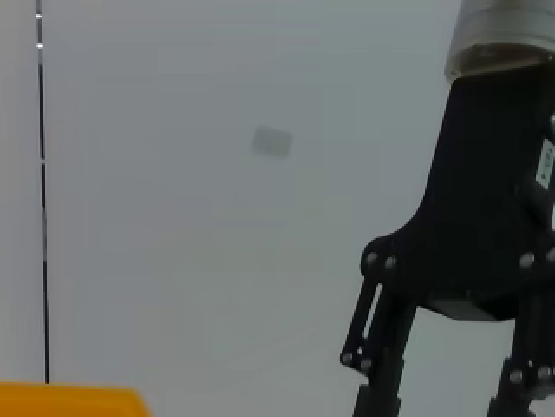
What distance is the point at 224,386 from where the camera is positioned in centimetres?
84.0

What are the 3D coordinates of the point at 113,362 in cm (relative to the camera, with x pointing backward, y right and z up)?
(-86.1, -13.5, -12.7)

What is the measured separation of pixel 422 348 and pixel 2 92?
0.378m

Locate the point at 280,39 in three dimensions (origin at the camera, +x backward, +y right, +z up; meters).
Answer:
(-0.825, 0.001, 0.129)

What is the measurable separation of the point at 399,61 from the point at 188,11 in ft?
0.560

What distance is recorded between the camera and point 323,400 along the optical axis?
2.698ft

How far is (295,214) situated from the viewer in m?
0.824

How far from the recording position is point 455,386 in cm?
80.0

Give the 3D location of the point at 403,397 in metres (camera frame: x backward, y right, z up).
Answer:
(-0.807, 0.096, -0.144)

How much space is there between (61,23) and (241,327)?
0.943 ft

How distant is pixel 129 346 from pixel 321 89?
0.849ft

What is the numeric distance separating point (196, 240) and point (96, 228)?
87 millimetres

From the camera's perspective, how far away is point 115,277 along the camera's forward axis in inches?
33.83

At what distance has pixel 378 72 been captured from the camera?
2.656 ft

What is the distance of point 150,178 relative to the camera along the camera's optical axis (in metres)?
0.850

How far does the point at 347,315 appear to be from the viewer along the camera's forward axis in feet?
2.675

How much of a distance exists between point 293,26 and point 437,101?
0.124 meters

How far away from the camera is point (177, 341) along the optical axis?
848 millimetres
